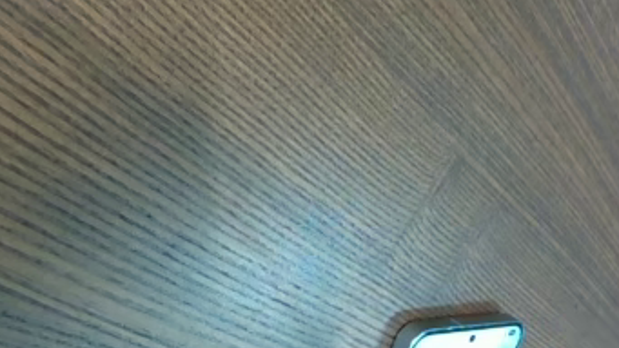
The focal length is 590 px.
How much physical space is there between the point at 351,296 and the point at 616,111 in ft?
0.493

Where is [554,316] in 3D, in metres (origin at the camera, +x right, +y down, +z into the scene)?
(0.111, 0.066, 0.290)

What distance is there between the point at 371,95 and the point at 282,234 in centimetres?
4.7

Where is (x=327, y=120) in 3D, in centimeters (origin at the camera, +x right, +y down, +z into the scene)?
(0.4, -1.5, 16.5)

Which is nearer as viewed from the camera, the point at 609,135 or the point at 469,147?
the point at 469,147

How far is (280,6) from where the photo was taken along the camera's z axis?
5.68 inches

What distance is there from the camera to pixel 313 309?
0.603 ft

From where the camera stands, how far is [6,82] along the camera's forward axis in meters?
0.108

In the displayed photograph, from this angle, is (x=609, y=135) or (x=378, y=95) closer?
(x=378, y=95)

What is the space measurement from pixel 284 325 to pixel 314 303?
0.012m

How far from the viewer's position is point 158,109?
0.430 feet

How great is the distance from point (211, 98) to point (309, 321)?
3.21 inches

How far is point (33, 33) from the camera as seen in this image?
0.109 metres

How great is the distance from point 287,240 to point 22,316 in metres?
0.074

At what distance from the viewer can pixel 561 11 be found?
0.220 m

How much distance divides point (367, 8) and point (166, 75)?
0.202 ft

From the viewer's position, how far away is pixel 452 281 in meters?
0.228

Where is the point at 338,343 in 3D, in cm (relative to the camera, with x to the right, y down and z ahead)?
(0.9, 5.6, 19.7)

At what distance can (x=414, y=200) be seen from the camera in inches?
7.86

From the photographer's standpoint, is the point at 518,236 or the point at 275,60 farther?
the point at 518,236

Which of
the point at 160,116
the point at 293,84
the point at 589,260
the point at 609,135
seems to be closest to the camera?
the point at 160,116

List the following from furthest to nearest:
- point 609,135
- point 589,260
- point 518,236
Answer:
point 589,260, point 609,135, point 518,236

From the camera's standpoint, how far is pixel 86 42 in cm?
11.6
